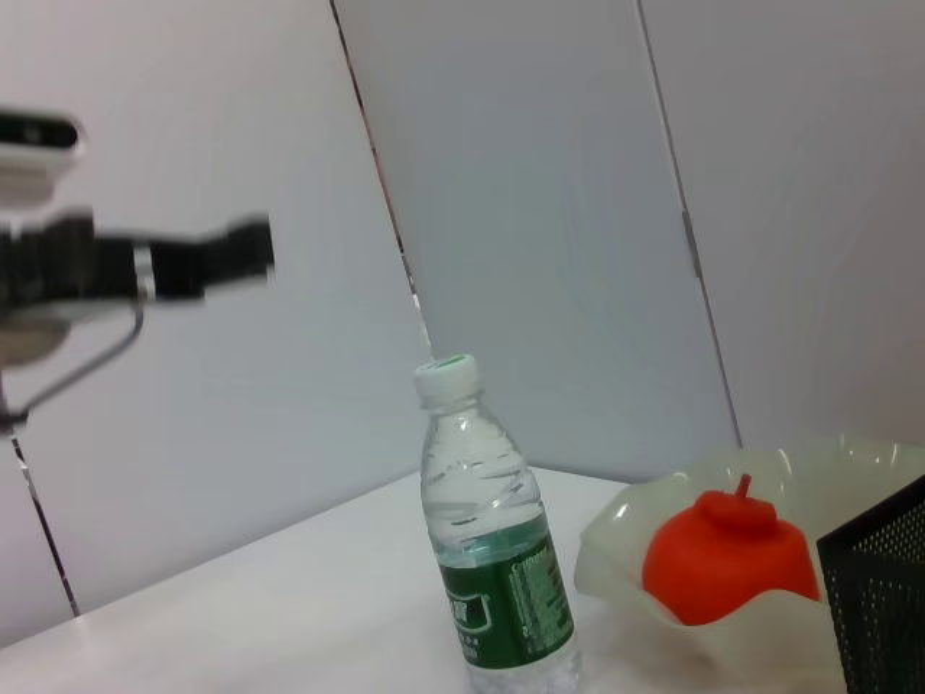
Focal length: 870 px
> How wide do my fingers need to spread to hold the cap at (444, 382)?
2.0 cm
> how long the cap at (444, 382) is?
3.1 cm
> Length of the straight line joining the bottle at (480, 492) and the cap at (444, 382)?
5.6 cm
